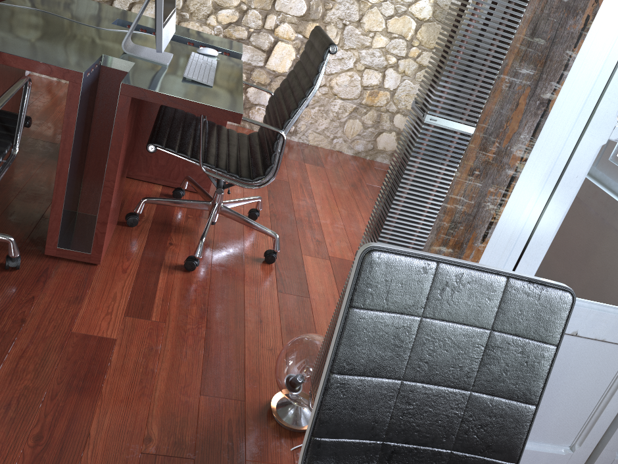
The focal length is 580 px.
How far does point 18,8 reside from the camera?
2.39m

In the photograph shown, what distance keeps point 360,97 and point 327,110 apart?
26cm

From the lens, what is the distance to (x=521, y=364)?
1092mm

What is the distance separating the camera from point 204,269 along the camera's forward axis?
2.47 meters

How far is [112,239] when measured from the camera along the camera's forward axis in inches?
96.9

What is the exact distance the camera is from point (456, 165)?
49.1 inches

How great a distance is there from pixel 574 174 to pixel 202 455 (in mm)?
1221

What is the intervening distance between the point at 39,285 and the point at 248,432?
2.99ft

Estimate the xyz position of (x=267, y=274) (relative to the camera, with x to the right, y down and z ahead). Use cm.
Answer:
(-18, 18, 258)

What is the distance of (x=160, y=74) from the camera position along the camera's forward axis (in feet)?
7.09

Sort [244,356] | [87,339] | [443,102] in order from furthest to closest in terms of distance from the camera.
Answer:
[244,356]
[87,339]
[443,102]

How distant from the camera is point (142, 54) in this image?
2305mm

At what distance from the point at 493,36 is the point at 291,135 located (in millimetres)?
3230

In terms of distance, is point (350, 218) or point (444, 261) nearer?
point (444, 261)

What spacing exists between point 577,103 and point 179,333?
1.47m

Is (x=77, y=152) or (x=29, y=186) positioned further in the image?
(x=29, y=186)

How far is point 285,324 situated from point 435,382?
1.27 meters

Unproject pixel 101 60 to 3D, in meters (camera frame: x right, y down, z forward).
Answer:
(-0.79, -0.65, 2.18)

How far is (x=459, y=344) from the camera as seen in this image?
107 cm

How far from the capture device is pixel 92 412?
1.68m

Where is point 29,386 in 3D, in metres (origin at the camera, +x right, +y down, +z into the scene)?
(-0.79, 0.43, 1.69)

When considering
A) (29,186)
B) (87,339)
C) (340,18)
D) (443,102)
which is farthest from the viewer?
(340,18)

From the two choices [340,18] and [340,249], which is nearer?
[340,249]
